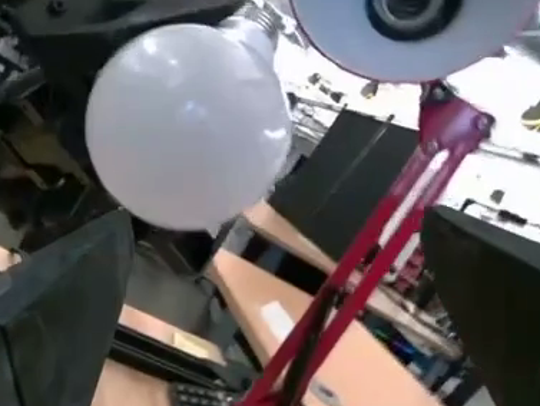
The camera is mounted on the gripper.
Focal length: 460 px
I'm wondering whether the bulb is less wide than 12 centimetres. Return a boolean. true
Work out how far the bulb is from the camera's viewpoint. No need to be exact. Write numbers in words. twelve centimetres
